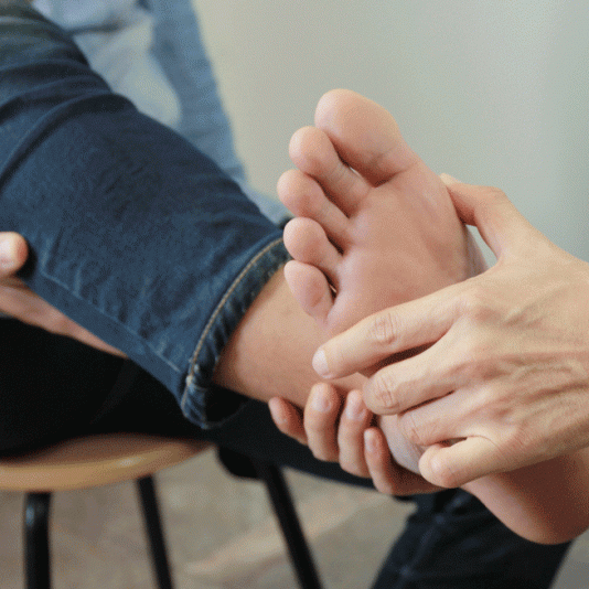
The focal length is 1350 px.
[request] Looking at this photo, is the wooden stool seat or the black metal stool leg seen at x=299, y=560 farther from where the picture was taken?
[reply] the black metal stool leg
[request] distance camera the rolled denim cuff
Use cm. No need to be exact.
[reply] roughly 83 centimetres
